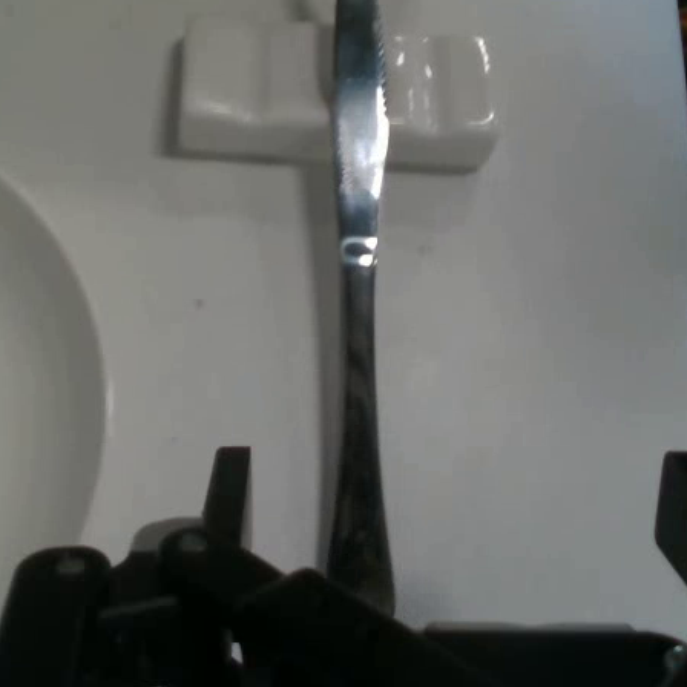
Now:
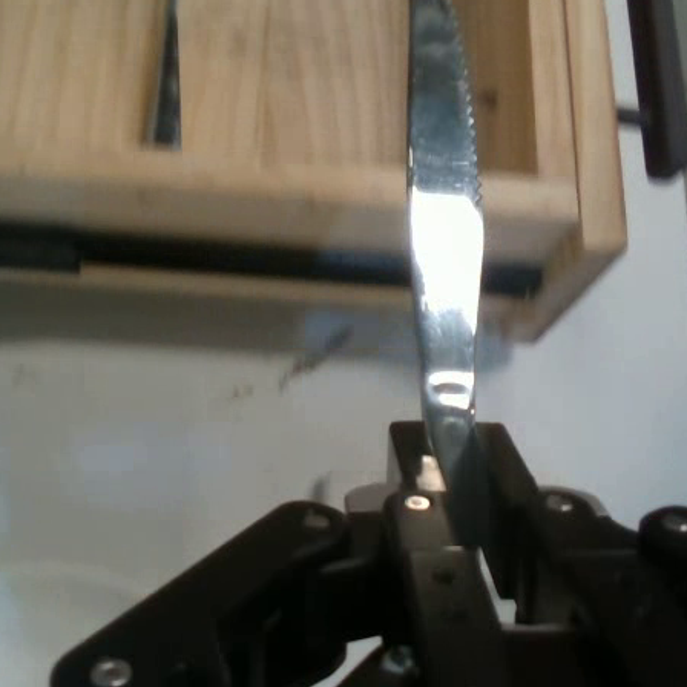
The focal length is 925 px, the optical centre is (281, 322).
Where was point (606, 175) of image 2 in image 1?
out of view
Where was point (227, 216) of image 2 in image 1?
out of view
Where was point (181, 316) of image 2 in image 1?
out of view
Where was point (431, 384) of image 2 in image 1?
moved
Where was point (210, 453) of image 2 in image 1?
[34, 9]
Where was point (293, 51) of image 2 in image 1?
out of view
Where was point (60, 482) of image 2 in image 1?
out of view
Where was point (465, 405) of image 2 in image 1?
moved
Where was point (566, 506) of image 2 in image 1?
on the gripper
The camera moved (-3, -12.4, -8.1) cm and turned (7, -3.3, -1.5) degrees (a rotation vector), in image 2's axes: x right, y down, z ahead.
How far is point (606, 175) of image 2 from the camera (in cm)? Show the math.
In image 1: out of view, so can't triangulate
Depth ~ 34.4 cm
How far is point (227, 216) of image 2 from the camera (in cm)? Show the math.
In image 1: out of view, so can't triangulate
Depth ~ 33.6 cm
